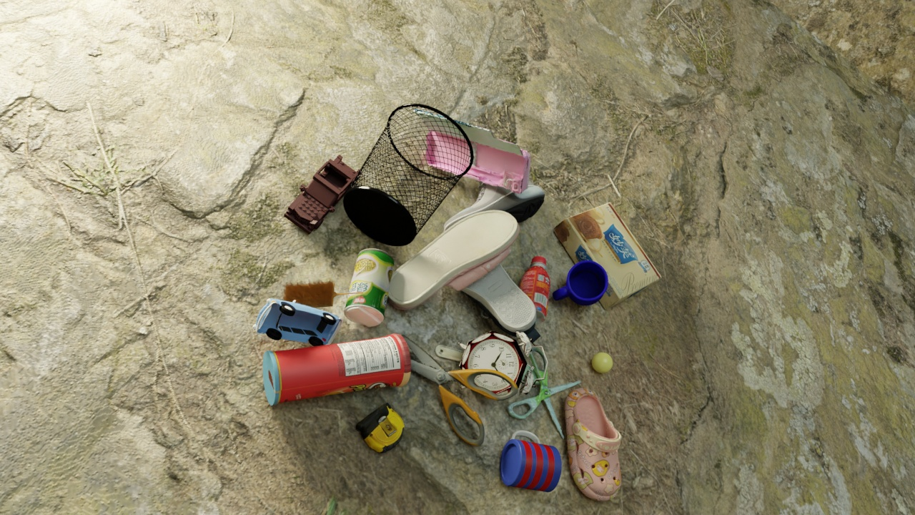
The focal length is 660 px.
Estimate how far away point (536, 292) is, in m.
1.252
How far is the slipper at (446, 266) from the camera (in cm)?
118.6
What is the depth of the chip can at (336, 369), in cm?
102.1
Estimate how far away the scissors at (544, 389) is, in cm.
119.4
